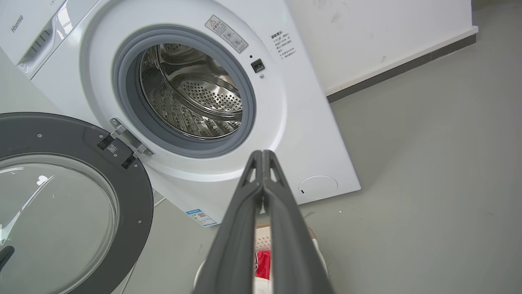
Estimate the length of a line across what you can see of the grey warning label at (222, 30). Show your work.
Actual size ≈ 8.2 cm
Edges: (208, 19), (244, 48)
Size in pixels = √((244 − 208)² + (48 − 19)²) = 46 px
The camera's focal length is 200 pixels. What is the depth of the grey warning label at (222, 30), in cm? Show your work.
Distance from the camera = focal length × actual size / size in pixels = 200 × 8.2 / 46 = 35.7 cm
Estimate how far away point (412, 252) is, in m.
0.45
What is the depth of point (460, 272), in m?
0.38
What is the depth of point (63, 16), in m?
0.37
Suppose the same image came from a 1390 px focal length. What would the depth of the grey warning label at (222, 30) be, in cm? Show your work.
Distance from the camera = focal length × actual size / size in pixels = 1390 × 8.2 / 46 = 247.8 cm
